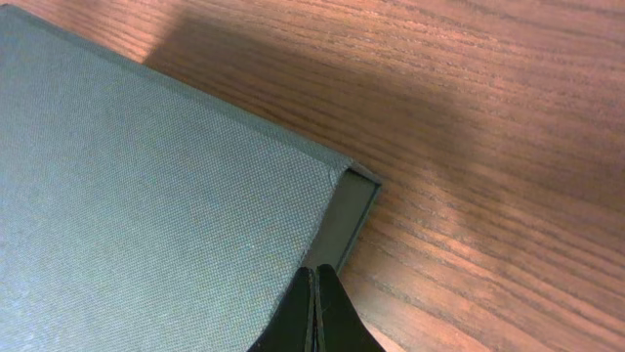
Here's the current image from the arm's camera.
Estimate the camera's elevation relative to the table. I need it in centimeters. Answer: 17.0
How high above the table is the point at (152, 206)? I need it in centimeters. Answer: 7.9
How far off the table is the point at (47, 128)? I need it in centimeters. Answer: 8.3
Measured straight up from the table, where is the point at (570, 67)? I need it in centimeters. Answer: 0.0
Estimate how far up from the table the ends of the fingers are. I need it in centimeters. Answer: 7.8
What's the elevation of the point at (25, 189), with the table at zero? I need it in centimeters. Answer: 8.3
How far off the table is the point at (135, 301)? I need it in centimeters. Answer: 7.8
